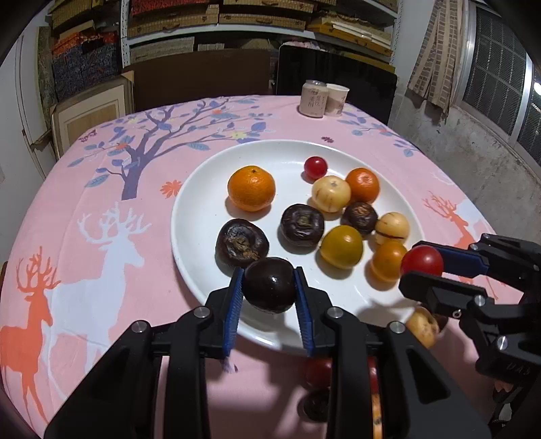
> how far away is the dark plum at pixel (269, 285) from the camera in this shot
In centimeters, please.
10.3
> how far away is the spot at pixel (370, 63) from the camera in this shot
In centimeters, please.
104.3
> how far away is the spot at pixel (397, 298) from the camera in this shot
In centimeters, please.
14.9
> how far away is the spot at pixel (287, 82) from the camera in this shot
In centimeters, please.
104.0
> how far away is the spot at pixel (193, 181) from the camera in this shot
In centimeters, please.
19.8
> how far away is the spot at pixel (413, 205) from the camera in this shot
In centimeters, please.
26.8
